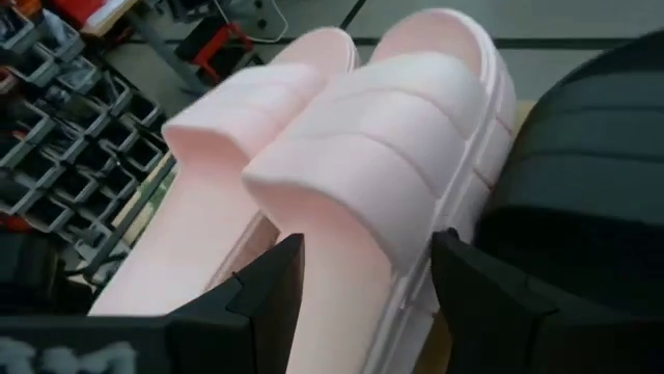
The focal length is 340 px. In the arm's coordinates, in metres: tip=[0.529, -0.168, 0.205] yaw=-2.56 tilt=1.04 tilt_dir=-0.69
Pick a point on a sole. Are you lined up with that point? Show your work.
Sole: at (414, 260)
Where the gripper would land if lowered straight down: (381, 262)
Gap right in the image ≈ 0.012 m
Gap up in the image ≈ 0.000 m
Image right, in the arm's axes = (cos(yaw), sin(yaw)) = (cos(-2.56), sin(-2.56)) = (-0.836, -0.549)
Image up, in the arm's axes = (-sin(yaw), cos(yaw)) = (0.549, -0.836)
Move = gap right × image right + gap up × image up = 0.012 × (-0.836, -0.549) + 0.000 × (0.549, -0.836) = (-0.010, -0.007) m
New position = tip + move = (0.529, -0.168) + (-0.010, -0.007) = (0.519, -0.175) m
Distance to move = √((-0.010)² + (-0.007)²) = 0.012 m
Lined up (within 0.02 m)? 0.012 < 0.02, so yes
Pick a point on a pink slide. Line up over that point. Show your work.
Pink slide: at (384, 156)
Where the gripper would land if lowered straight down: (381, 262)
Gap right in the image ≈ 0.010 m
Gap up in the image ≈ 0.030 m
Image right, in the arm's axes = (cos(yaw), sin(yaw)) = (cos(-2.56), sin(-2.56)) = (-0.836, -0.549)
Image up, in the arm's axes = (-sin(yaw), cos(yaw)) = (0.549, -0.836)
Move = gap right × image right + gap up × image up = 0.010 × (-0.836, -0.549) + 0.030 × (0.549, -0.836) = (0.008, -0.031) m
New position = tip + move = (0.529, -0.168) + (0.008, -0.031) = (0.537, -0.199) m
Distance to move = √(0.008² + (-0.031)²) = 0.032 m
Lined up before moving (within 0.02 m)? 0.032 ≥ 0.02, so no
